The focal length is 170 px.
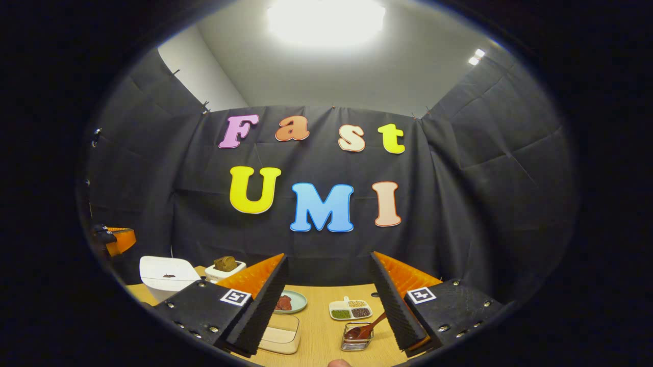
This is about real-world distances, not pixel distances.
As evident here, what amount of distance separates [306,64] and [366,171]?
1952 millimetres

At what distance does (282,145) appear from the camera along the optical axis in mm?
1013

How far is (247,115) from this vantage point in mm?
1023

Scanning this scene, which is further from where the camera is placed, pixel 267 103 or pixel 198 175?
pixel 267 103

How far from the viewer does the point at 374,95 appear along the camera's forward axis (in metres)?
2.04

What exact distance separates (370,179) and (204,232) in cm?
115.3

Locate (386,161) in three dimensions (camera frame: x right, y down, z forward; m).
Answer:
(0.393, -0.183, 1.040)

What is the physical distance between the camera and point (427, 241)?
30.55 inches

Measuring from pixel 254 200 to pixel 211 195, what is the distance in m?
0.31

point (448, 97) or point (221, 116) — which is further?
point (221, 116)

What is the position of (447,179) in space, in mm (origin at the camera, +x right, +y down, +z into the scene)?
(737, -40, 817)

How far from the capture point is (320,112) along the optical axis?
44.13 inches

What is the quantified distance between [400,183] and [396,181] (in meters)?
0.03

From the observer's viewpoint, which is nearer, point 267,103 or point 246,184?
point 246,184

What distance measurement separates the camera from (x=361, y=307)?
18.46 inches

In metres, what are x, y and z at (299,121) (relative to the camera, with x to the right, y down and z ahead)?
(-0.207, -0.516, 1.075)

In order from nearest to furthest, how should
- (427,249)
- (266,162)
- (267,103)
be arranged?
(427,249) → (266,162) → (267,103)

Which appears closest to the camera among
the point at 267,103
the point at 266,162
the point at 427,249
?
the point at 427,249

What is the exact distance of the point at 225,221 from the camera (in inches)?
33.12

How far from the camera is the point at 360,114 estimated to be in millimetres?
1163

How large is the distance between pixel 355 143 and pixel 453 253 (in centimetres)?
97.3

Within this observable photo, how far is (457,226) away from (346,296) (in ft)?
2.27

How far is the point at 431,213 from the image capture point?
832mm
